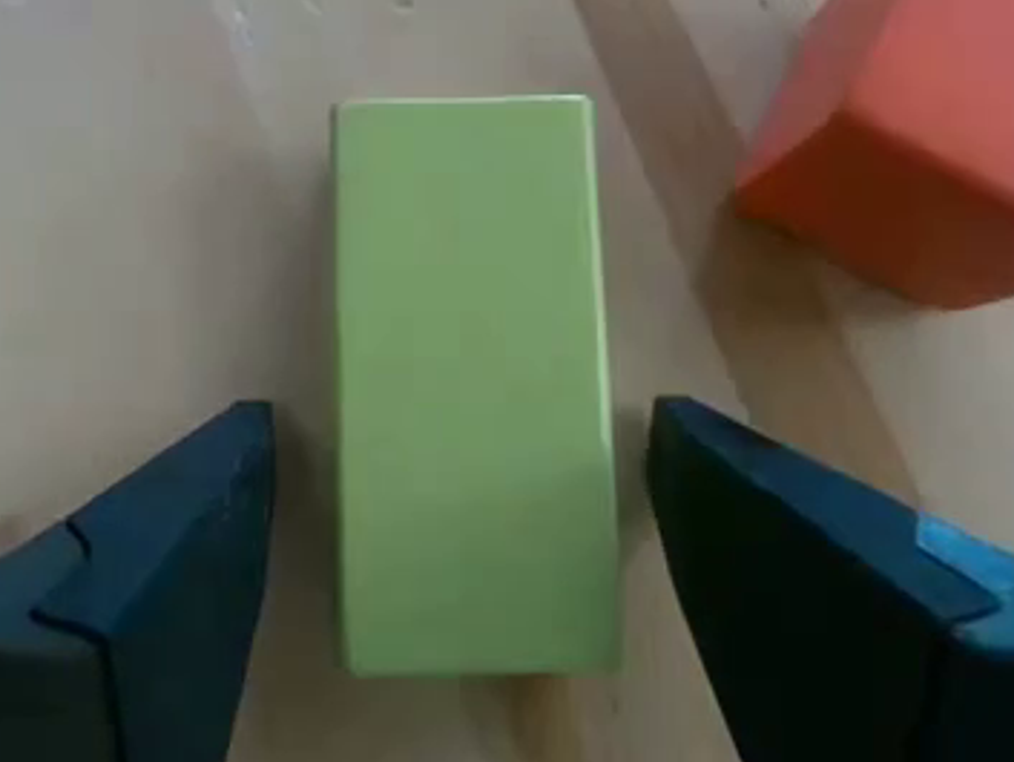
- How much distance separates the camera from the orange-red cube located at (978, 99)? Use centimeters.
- 8.5 centimeters
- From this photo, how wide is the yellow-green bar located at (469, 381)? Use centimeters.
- 2.6 centimeters
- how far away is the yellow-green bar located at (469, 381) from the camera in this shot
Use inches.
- 3.6 inches
